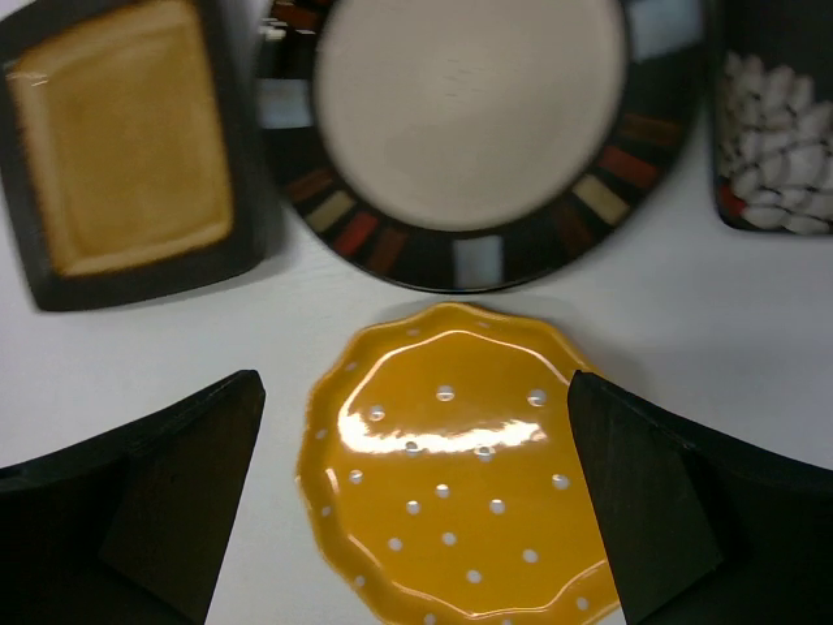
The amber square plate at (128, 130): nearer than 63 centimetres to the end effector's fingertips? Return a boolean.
True

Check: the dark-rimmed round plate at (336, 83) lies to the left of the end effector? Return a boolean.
True

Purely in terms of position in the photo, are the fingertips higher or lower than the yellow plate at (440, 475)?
Higher

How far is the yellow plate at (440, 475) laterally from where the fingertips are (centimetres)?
1.6 to the right

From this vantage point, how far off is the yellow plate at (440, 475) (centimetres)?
29.1

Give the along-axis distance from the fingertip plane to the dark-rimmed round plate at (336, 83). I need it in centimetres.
19.7

